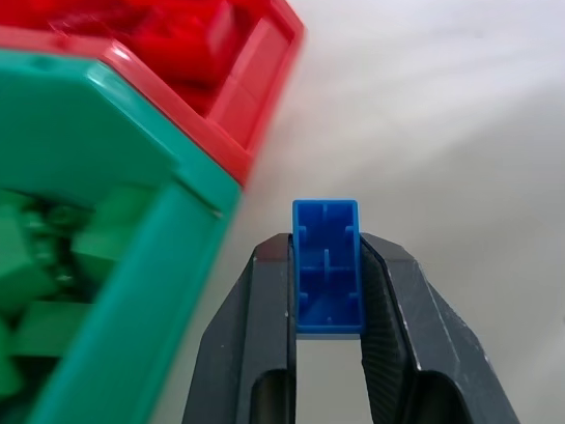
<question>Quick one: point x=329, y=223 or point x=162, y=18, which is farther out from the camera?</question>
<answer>point x=162, y=18</answer>
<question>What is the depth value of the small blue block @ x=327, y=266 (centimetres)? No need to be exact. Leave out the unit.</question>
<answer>9</answer>
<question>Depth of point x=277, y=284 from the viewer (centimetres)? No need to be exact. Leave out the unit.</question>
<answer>7</answer>
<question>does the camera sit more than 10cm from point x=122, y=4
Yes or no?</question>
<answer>Yes</answer>
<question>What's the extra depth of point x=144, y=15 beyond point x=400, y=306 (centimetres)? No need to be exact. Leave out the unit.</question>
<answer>16</answer>
